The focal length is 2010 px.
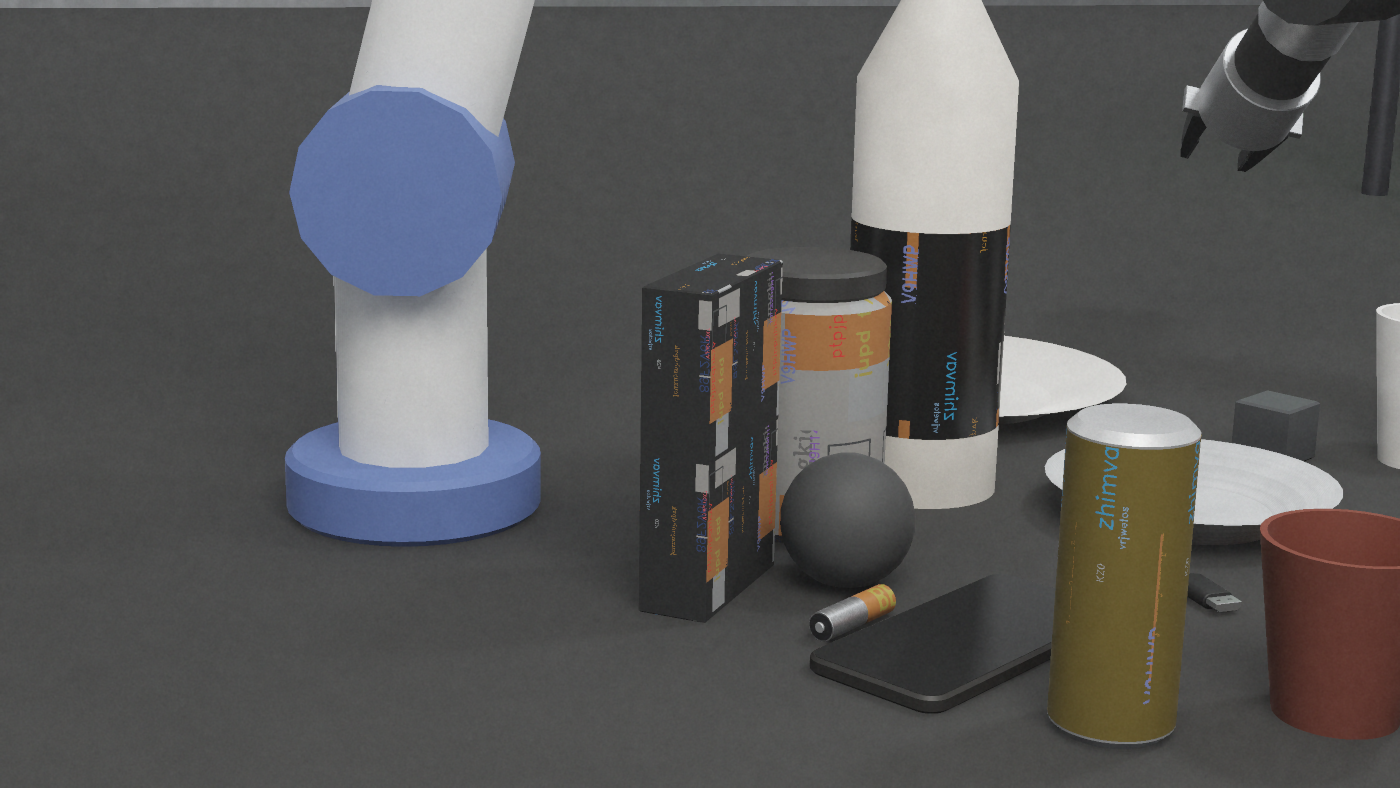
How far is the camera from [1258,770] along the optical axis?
80.4 centimetres

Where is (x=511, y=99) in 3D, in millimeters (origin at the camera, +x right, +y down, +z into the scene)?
(-268, -419, 2858)

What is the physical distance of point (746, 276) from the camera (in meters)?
0.941

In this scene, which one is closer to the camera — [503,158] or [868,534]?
[868,534]

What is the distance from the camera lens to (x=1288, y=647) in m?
0.835

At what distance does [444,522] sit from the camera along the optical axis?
103.7 cm

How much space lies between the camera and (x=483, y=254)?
106.2cm

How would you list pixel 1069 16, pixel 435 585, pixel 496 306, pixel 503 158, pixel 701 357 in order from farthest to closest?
1. pixel 1069 16
2. pixel 496 306
3. pixel 503 158
4. pixel 435 585
5. pixel 701 357

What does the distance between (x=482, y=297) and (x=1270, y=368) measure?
64.2 centimetres

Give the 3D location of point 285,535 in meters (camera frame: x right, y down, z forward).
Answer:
(-0.217, 0.074, 1.054)

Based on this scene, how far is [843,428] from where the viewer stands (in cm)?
103.5

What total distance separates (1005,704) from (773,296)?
0.233 metres

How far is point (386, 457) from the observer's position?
3.460 feet

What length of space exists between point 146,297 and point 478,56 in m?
0.677

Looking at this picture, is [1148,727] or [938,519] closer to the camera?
[1148,727]

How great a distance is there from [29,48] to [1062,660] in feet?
9.767

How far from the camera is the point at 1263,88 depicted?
4.546 feet
